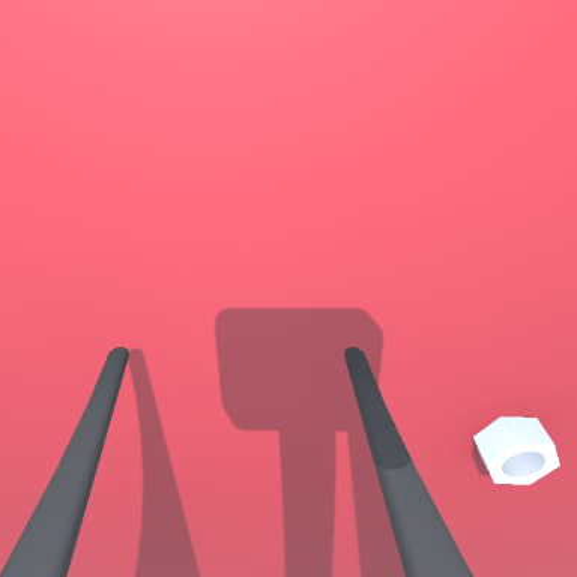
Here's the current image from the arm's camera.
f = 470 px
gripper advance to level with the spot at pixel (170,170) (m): 0.011
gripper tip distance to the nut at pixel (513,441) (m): 0.087
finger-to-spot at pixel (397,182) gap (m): 0.055
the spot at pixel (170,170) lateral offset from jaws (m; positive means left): 0.014
